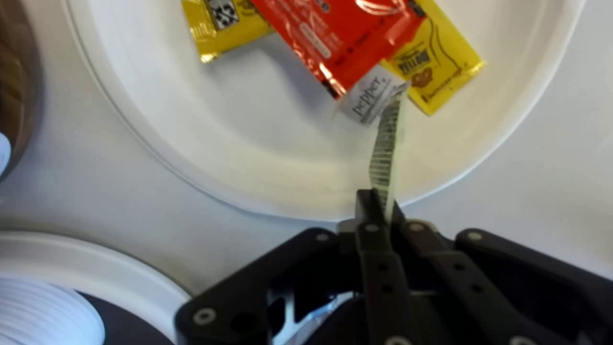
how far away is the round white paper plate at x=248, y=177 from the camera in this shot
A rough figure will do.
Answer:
0.19 m
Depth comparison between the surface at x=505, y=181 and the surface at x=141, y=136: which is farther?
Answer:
The surface at x=505, y=181
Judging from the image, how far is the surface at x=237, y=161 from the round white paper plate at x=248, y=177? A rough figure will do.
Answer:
0.01 m
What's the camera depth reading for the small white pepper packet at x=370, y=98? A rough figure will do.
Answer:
0.18 m
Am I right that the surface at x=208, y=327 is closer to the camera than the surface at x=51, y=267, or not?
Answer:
Yes
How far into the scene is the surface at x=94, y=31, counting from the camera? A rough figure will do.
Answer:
0.15 m
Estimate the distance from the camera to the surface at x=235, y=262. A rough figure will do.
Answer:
0.23 m
